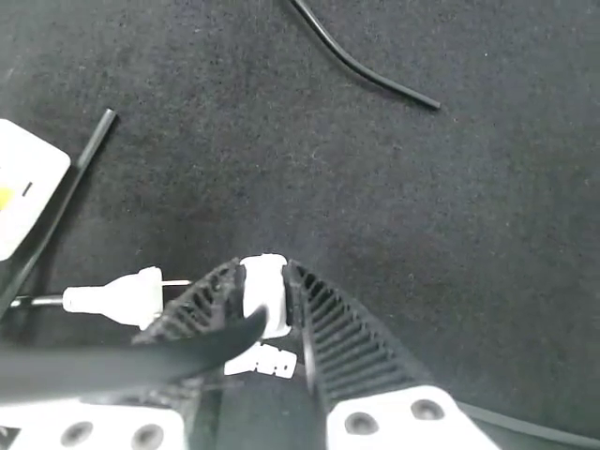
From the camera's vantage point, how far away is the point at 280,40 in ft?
0.645

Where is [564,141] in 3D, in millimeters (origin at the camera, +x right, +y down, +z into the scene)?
(120, -34, 189)

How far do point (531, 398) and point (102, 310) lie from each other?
17.5 cm

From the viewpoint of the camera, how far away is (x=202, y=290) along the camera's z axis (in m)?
0.115

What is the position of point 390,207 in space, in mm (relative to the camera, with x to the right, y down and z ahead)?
(41, -5, 184)

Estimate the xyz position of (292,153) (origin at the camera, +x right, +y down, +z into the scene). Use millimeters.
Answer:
(-1, -29, 188)

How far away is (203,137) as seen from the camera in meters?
0.189

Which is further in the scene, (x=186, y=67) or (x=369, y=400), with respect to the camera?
(x=186, y=67)

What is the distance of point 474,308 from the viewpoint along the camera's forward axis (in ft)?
0.582

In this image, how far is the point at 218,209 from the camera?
0.602 ft

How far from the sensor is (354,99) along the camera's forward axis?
0.192 m

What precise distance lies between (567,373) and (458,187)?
0.087 metres

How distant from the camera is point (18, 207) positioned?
179mm

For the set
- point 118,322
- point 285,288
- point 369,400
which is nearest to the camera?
point 369,400

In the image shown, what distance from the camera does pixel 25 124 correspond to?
188mm

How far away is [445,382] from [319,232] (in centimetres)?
7.9

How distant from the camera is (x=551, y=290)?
0.179 m

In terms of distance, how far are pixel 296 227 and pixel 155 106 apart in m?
0.083

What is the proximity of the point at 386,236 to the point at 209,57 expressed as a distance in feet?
0.372

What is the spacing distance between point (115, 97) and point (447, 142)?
5.87 inches

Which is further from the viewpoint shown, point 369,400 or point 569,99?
point 569,99

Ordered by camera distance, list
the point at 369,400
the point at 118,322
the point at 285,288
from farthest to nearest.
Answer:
the point at 118,322 > the point at 285,288 > the point at 369,400
